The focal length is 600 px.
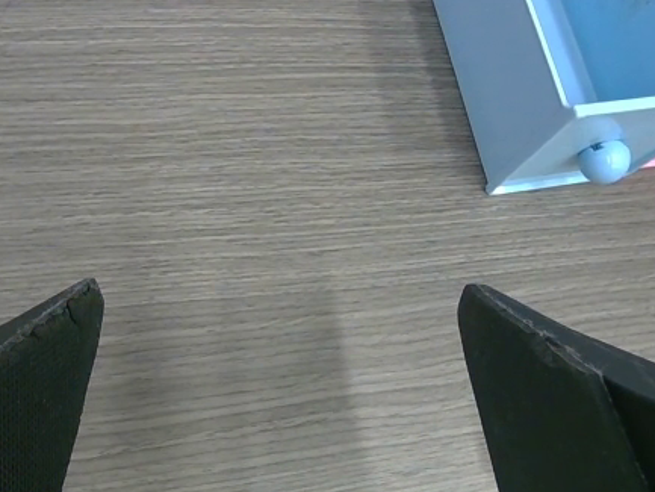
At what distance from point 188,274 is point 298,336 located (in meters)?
0.05

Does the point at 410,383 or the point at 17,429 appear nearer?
the point at 17,429

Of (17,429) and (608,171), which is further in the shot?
(608,171)

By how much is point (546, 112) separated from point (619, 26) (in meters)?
0.09

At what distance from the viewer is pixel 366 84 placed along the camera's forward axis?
0.28 metres

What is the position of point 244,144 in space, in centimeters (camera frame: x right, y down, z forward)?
(-3.6, -4.4, 25.3)

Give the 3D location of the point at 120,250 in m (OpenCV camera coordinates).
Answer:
(-0.081, 0.002, 0.228)

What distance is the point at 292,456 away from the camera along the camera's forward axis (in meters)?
0.22

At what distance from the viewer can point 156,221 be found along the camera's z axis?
0.771ft

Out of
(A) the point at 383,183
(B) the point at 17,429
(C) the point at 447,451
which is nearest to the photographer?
(B) the point at 17,429

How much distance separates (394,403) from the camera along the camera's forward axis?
0.23 meters

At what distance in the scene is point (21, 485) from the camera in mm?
104

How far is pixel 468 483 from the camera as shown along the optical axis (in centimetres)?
23.2

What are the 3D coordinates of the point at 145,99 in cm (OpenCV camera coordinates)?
(-7.8, -6.3, 24.9)

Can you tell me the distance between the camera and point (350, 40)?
281mm

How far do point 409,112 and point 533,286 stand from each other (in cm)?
9.6

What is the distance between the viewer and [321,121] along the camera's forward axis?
0.27m

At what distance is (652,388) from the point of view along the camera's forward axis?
0.279ft

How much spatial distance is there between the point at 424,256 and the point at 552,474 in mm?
156

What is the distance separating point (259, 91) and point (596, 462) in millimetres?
212

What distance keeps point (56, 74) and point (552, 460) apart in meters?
0.23

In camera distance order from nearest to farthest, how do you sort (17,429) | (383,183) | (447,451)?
1. (17,429)
2. (447,451)
3. (383,183)

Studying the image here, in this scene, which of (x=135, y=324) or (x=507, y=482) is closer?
(x=507, y=482)
